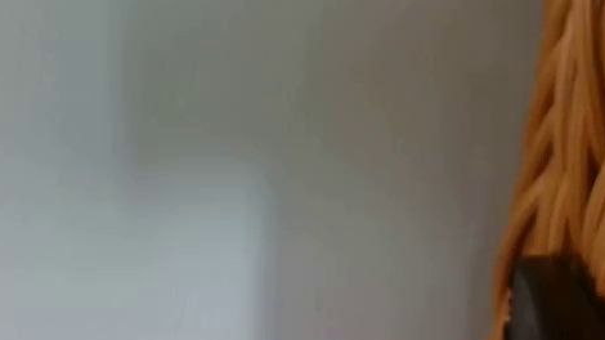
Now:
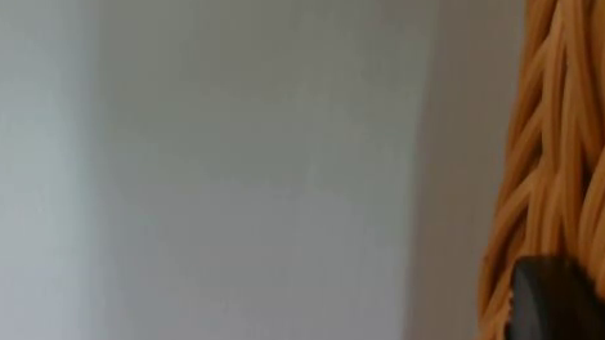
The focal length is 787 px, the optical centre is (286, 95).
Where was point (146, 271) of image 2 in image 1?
out of view
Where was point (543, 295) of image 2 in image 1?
on the gripper
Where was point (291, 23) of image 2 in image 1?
out of view
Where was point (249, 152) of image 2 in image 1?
out of view
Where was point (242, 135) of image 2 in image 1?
out of view
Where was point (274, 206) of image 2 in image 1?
out of view
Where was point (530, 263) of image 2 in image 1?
on the gripper
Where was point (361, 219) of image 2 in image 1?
out of view
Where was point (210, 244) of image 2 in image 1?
out of view
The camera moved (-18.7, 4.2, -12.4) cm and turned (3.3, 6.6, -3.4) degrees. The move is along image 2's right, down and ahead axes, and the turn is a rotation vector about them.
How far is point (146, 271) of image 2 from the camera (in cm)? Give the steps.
In image 1: out of view, so can't triangulate
Estimated depth ≈ 17.6 cm
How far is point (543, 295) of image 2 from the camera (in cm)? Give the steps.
In image 1: it moves with the camera, so can't triangulate
Estimated depth ≈ 12.0 cm
